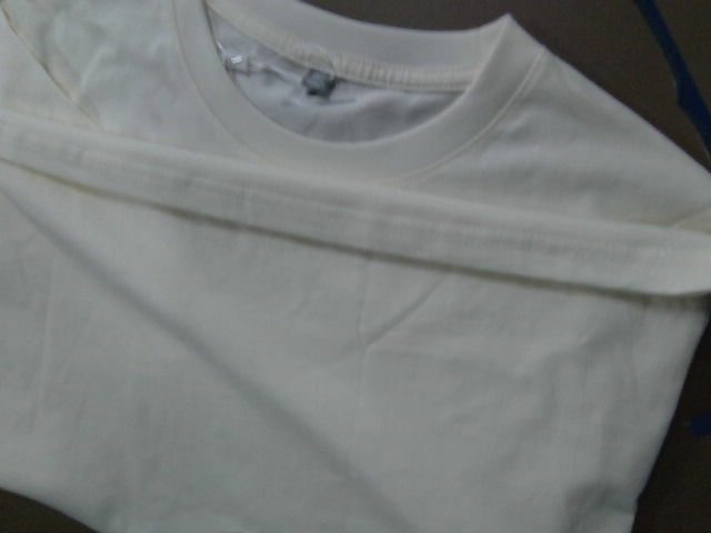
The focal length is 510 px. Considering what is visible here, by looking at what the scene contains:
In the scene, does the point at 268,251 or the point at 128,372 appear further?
the point at 128,372

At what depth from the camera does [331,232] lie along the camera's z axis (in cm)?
26.6

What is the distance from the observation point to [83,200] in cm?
29.4

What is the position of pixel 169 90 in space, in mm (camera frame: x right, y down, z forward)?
(-102, -95, 279)

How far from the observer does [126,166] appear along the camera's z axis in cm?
28.2

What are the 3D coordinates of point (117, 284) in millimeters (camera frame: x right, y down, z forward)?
(-139, 12, 297)

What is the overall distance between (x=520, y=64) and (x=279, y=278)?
0.527 feet

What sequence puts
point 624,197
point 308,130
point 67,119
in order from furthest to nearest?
point 67,119 > point 308,130 > point 624,197

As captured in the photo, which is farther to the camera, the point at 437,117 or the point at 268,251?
the point at 268,251

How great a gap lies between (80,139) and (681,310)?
1.069 ft

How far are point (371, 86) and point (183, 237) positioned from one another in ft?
0.428

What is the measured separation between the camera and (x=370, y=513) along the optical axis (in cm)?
28.4

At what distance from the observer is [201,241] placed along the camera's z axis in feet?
0.934

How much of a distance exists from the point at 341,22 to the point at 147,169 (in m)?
0.129

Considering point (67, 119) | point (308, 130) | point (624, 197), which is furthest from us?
point (67, 119)

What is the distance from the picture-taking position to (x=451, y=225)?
252 millimetres

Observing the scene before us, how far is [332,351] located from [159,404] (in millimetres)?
112

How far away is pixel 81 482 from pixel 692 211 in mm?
373

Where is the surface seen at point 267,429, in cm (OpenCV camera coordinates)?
(-5.1, 9.3, 29.0)

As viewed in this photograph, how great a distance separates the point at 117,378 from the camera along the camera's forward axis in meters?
0.308

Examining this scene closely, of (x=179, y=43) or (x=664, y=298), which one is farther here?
(x=179, y=43)

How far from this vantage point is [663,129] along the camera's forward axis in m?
0.244

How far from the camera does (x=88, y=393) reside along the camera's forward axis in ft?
1.030
